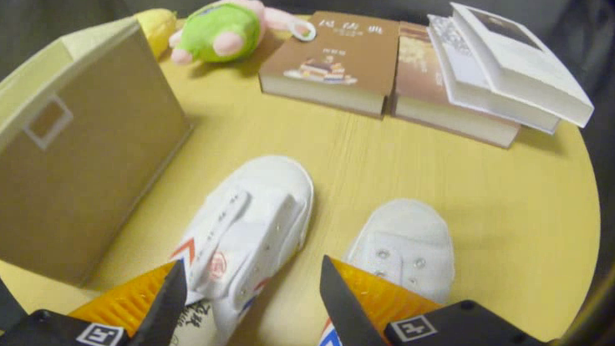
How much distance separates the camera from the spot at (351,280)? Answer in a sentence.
Seen from the camera, the spot at (351,280) lies at a depth of 123mm.
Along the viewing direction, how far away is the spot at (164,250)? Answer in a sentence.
The camera sees the spot at (164,250) at a depth of 231mm.
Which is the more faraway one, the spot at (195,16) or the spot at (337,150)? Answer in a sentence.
Measured from the camera, the farther of the spot at (195,16) and the spot at (337,150) is the spot at (195,16).
